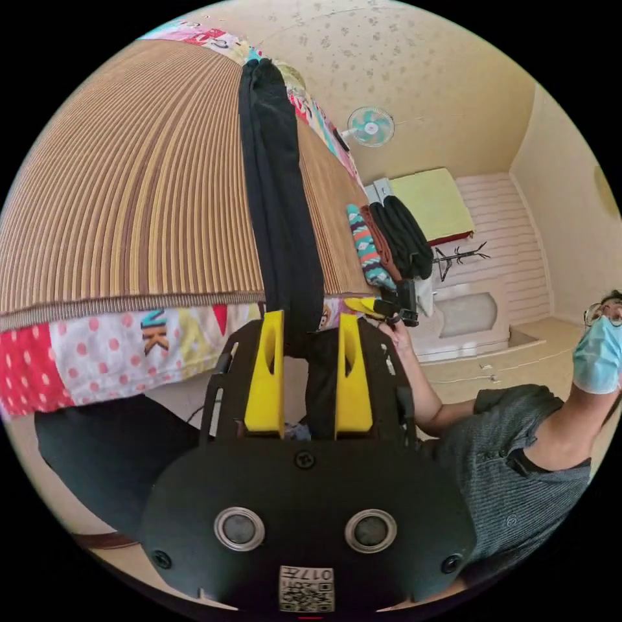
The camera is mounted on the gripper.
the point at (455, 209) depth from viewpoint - 163 cm.
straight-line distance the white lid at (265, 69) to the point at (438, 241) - Not in the image.
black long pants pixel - (282, 214)
